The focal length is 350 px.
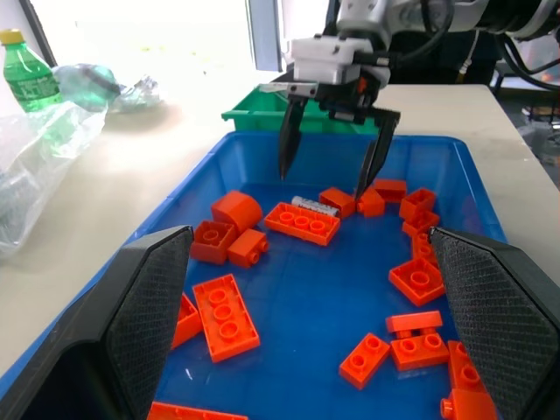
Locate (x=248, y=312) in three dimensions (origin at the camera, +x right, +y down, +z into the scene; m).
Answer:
(-0.023, 0.072, 0.246)

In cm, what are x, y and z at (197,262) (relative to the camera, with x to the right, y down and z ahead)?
(-6.9, 4.2, 28.7)

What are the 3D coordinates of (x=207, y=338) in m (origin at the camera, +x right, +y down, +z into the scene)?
(-0.045, 0.079, 0.216)

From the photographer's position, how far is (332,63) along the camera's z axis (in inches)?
9.63

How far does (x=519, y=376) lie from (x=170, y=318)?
0.239 ft

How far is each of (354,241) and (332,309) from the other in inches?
2.95

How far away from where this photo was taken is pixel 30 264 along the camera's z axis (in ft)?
1.054

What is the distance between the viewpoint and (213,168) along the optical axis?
33.0cm

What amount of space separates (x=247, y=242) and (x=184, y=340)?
0.298ft

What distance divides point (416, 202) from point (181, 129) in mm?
411

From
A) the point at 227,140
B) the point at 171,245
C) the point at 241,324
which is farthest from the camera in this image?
the point at 227,140

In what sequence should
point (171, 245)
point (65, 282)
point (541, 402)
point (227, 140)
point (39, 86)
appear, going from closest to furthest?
point (541, 402) → point (171, 245) → point (65, 282) → point (227, 140) → point (39, 86)

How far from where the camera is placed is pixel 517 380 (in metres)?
0.064

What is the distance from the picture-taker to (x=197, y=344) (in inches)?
8.91

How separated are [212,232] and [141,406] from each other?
0.226 m

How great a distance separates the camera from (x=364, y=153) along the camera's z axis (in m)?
0.343

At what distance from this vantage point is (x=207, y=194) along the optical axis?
1.043ft

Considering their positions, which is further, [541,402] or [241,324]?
[241,324]

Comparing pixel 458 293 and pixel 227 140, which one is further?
pixel 227 140

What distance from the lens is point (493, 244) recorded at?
0.253 ft

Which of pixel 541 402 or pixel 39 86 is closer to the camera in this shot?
pixel 541 402

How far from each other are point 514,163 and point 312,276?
0.308m

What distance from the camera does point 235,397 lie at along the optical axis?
0.648ft
